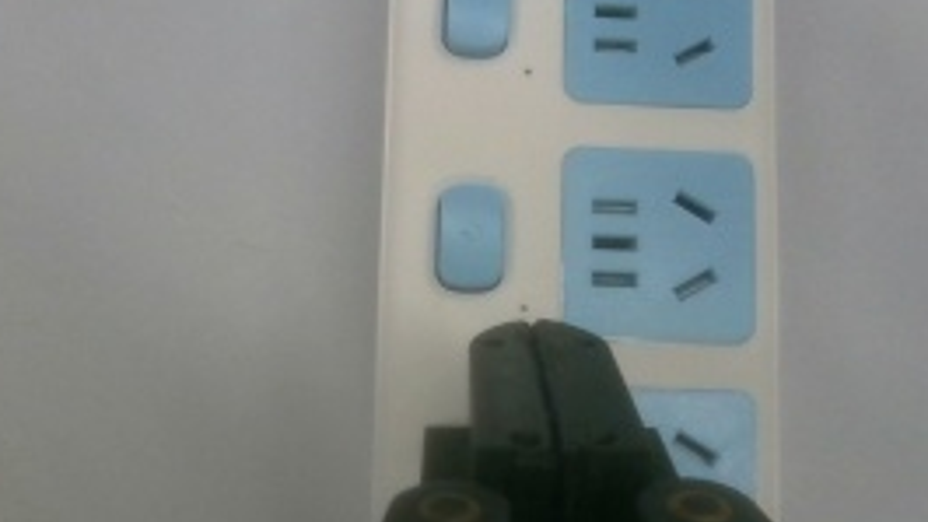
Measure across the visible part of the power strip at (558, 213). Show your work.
Actual span: about 7.0 cm
Edges: (383, 213), (775, 213)
Span in the image = 775 - 383 = 392 px
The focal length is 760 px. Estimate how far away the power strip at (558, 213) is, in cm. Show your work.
Depth = focal length * actual span / span in the image = 760 * 7.0 / 392 = 13.6 cm
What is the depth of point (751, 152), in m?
0.137
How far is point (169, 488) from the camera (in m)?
0.156
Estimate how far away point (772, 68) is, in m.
0.139
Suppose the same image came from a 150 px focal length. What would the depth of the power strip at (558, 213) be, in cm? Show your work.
Depth = focal length * actual span / span in the image = 150 * 7.0 / 392 = 2.7 cm
